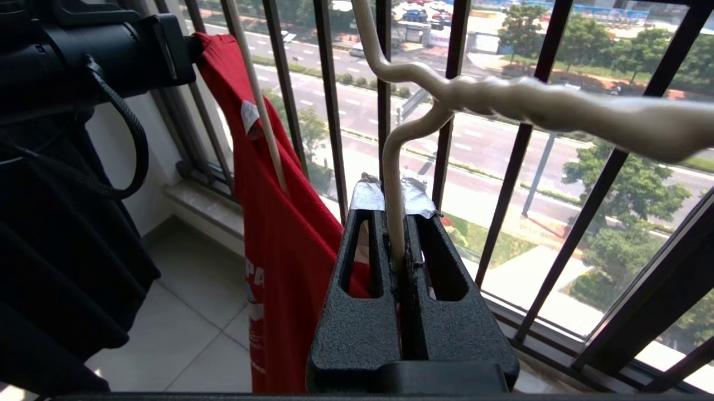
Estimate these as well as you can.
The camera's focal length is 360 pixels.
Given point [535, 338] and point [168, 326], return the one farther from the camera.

point [168, 326]

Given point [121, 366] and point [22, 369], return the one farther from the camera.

point [121, 366]

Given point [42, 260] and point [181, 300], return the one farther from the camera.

point [181, 300]

